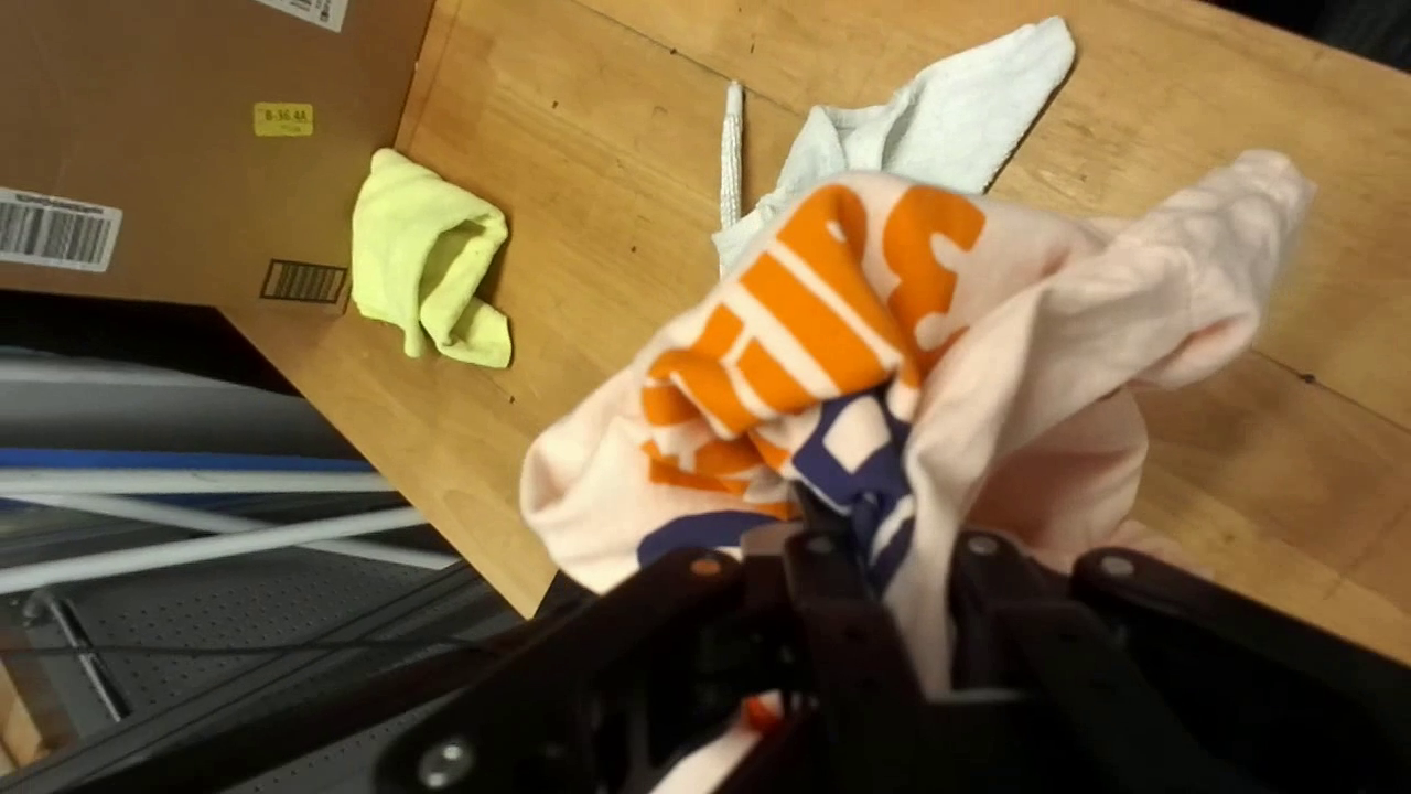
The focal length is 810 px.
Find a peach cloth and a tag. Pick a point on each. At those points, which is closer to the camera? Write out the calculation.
Peach cloth: pixel (928, 338), depth ≈ 15.1 cm
Tag: pixel (281, 117), depth ≈ 66.1 cm
Compare the depths: 15.1 < 66.1
Closer to the camera: peach cloth
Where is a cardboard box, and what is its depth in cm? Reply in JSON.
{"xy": [198, 117], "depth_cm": 60.9}
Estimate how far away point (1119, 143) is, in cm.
45.5
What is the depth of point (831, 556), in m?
0.124
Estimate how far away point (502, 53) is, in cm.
69.1
